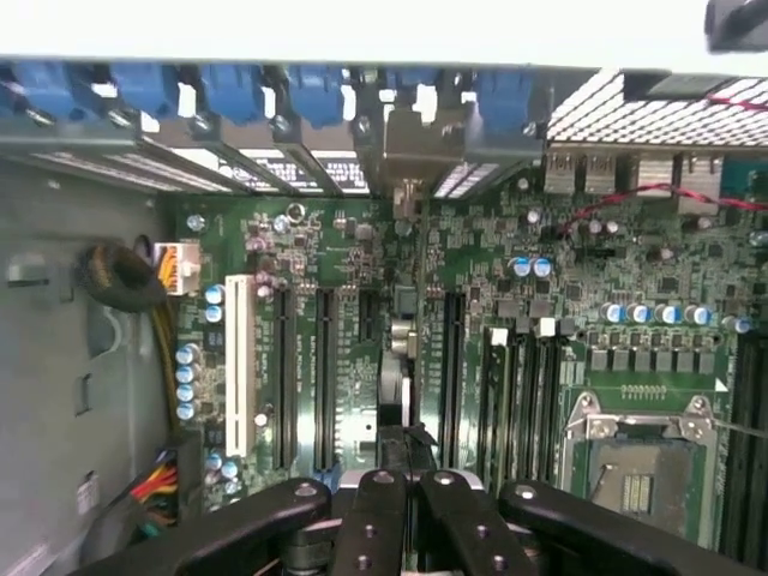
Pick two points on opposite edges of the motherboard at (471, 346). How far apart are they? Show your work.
Real size ≈ 27.4 cm
Edge pixels: (178, 324), (736, 366)
Size in the image = √((736 − 178)² + (366 − 324)²) = 560 px
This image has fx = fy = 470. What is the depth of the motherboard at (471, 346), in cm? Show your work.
Depth = focal length × real size ÷ size in the image = 470 × 27.4 ÷ 560 = 23.0 cm
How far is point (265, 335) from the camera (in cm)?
23.0
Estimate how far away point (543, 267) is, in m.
0.219
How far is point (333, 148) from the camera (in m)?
0.125
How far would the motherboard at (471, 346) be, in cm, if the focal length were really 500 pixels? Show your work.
Depth = focal length × real size ÷ size in the image = 500 × 27.4 ÷ 560 = 24.5 cm
